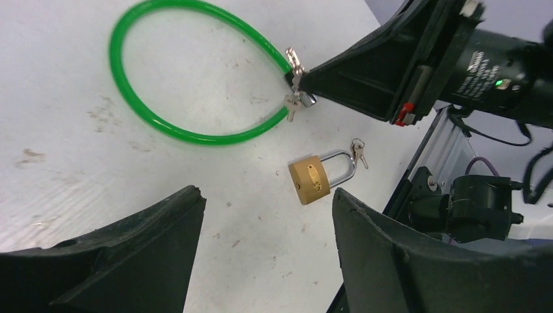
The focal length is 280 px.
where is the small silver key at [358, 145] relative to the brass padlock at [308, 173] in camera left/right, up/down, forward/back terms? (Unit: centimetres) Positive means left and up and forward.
-9.1, +4.1, +8.1
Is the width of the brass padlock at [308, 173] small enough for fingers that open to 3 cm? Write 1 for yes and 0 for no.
0
